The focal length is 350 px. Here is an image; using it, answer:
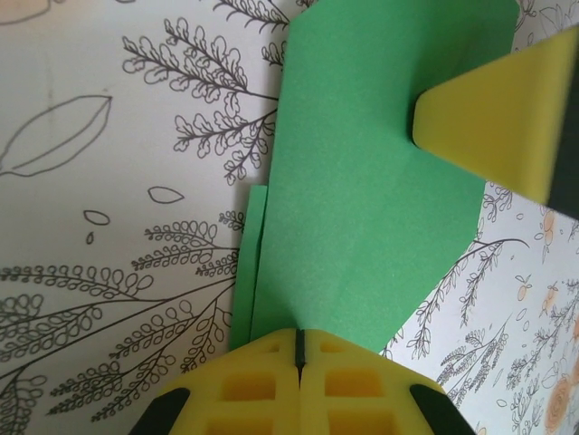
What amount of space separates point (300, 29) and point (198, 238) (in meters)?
0.05

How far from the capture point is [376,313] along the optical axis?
0.372 ft

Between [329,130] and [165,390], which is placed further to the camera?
[329,130]

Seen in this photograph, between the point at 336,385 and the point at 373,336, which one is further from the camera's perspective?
the point at 373,336

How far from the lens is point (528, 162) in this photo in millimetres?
74

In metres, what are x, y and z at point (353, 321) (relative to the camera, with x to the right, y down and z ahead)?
(0.019, 0.031, 0.107)

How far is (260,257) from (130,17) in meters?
0.06

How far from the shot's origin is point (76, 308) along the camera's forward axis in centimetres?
6.5

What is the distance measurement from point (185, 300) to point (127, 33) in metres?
0.05

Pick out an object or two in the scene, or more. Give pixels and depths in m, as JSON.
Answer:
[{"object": "green paper", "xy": [363, 226], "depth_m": 0.102}]

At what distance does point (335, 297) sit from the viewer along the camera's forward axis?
101 millimetres

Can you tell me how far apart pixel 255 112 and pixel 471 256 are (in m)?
0.11

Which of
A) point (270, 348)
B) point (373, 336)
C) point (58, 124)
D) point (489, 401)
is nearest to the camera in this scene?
point (58, 124)

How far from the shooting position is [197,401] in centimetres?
6.0

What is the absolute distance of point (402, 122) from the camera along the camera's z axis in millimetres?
104

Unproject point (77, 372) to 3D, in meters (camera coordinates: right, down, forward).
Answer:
(-0.041, 0.029, 0.066)

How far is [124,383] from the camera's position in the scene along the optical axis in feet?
0.23

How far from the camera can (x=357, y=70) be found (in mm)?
91
